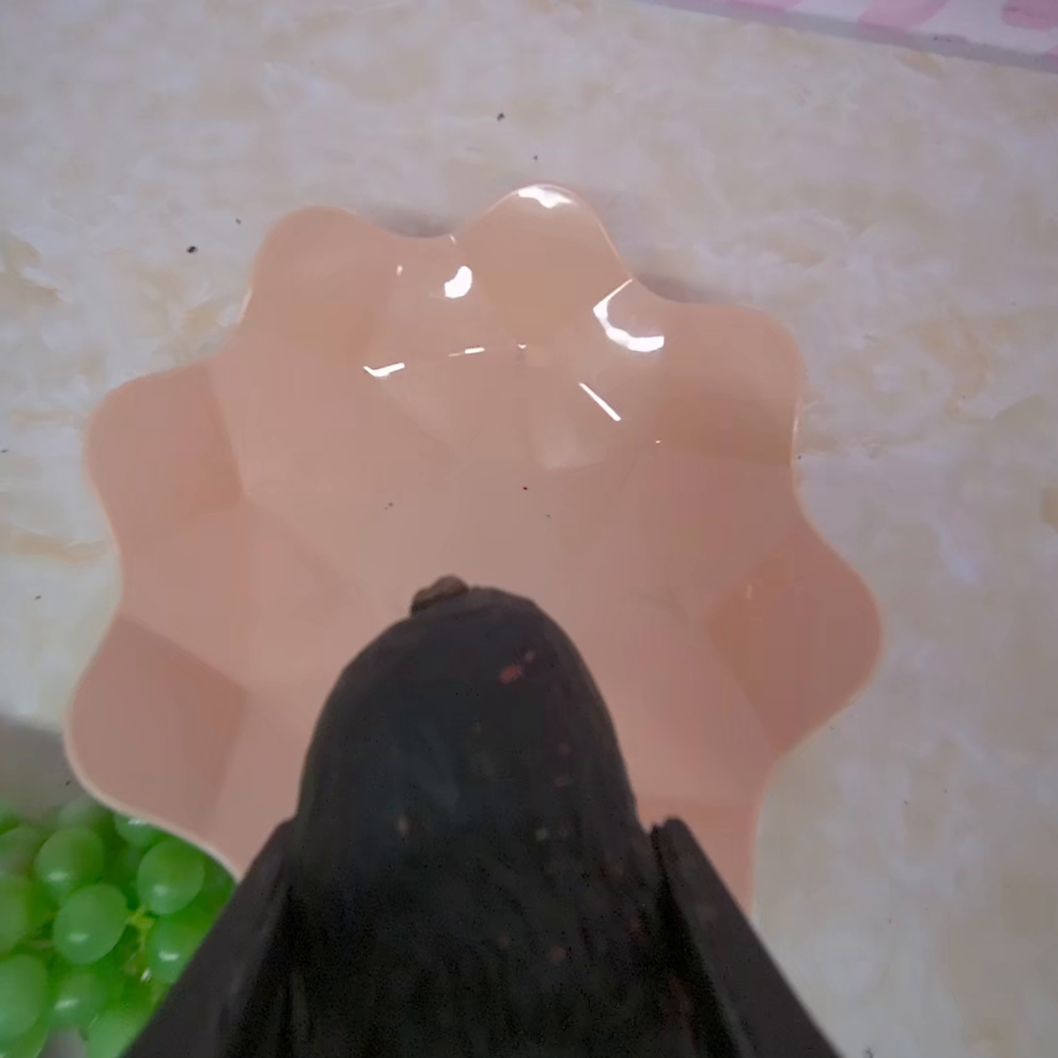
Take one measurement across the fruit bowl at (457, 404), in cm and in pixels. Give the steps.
True span ≈ 23.9 cm
Edge pixels: (105, 509), (838, 557)
Span in pixels = sqrt((838 - 105)^2 + (557 - 509)^2) = 735 px
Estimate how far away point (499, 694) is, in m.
0.075
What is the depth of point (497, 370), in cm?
27.4
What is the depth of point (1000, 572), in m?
0.273
